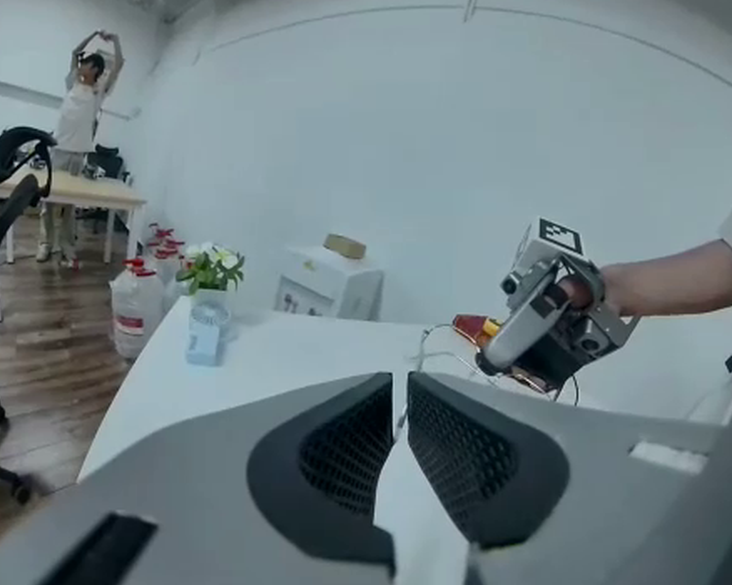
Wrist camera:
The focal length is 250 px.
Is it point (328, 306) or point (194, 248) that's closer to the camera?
point (194, 248)
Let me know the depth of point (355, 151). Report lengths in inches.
41.8
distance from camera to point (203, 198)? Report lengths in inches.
66.1
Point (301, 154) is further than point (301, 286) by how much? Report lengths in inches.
12.5
